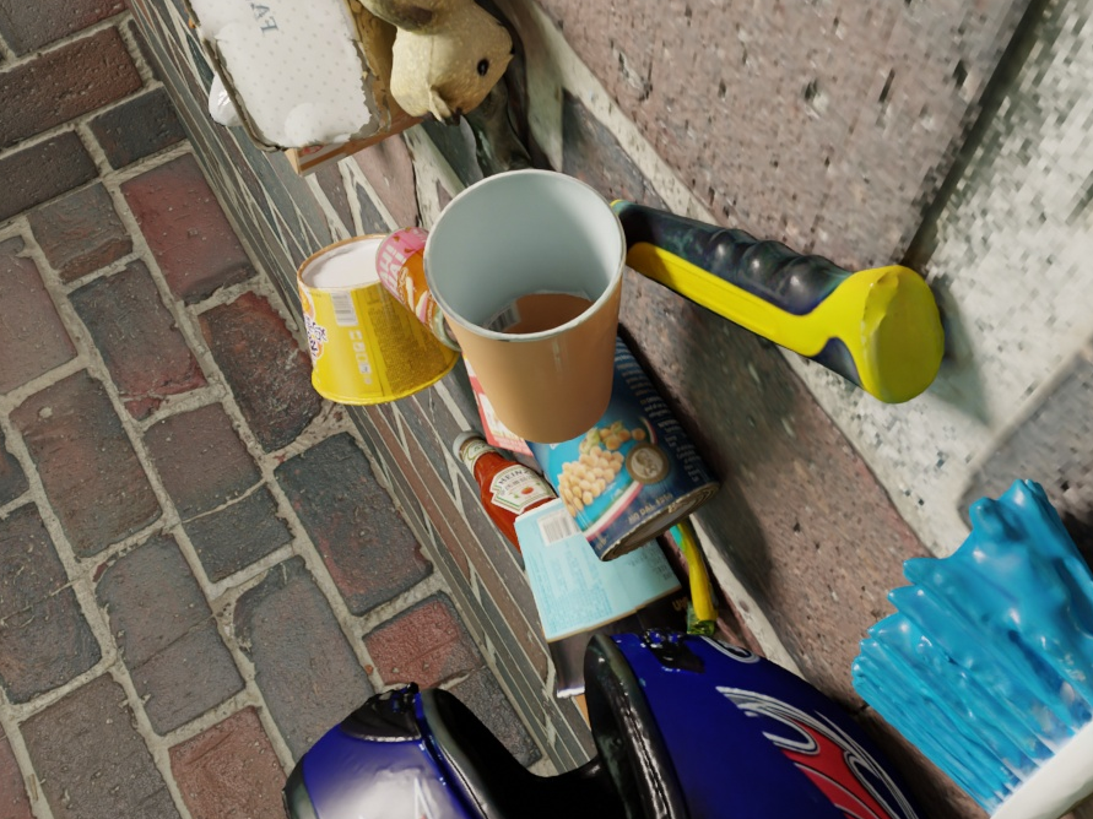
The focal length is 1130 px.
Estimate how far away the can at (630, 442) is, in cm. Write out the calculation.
Opposite edges: (615, 343), (714, 495)
Real size ≈ 9.5 cm
Apparent size = sqrt((714 - 615)^2 + (495 - 343)^2) = 181 px
Distance = focal length * real size / apparent size = 1130 * 9.5 / 181 = 59.3 cm
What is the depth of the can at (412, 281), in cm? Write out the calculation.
Opposite edges: (416, 227), (447, 347)
Real size ≈ 9.3 cm
Apparent size = sqrt((447 - 416)^2 + (347 - 227)^2) = 124 px
Distance = focal length * real size / apparent size = 1130 * 9.3 / 124 = 84.8 cm
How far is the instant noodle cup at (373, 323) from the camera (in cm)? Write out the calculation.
Opposite edges: (311, 254), (402, 398)
Real size ≈ 15.2 cm
Apparent size = sqrt((402 - 311)^2 + (398 - 254)^2) = 170 px
Distance = focal length * real size / apparent size = 1130 * 15.2 / 170 = 101.0 cm
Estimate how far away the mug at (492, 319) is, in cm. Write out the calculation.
Opposite edges: (528, 168), (528, 441)
Real size ≈ 11.8 cm
Apparent size = 441 - 168 = 273 px
Distance = focal length * real size / apparent size = 1130 * 11.8 / 273 = 48.8 cm
